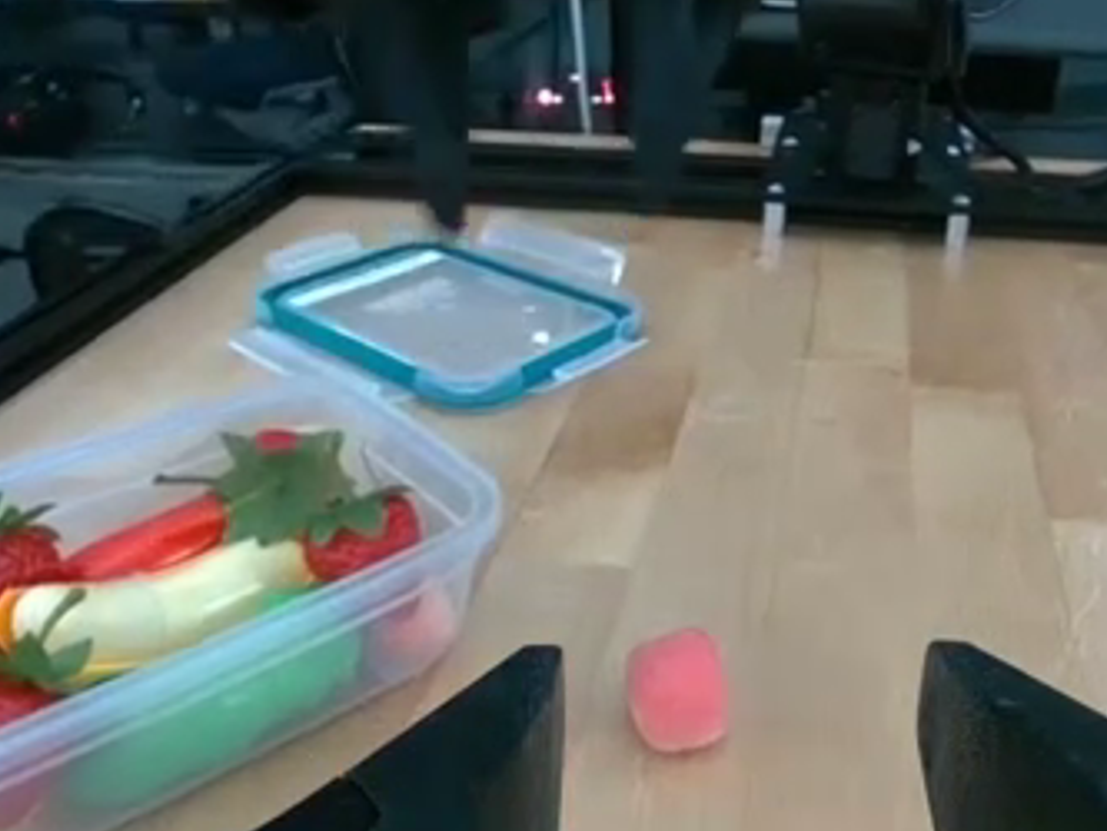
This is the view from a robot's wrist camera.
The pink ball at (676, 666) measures 25mm across.
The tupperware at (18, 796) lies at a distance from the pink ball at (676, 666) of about 155mm.
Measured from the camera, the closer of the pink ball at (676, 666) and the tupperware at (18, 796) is the tupperware.
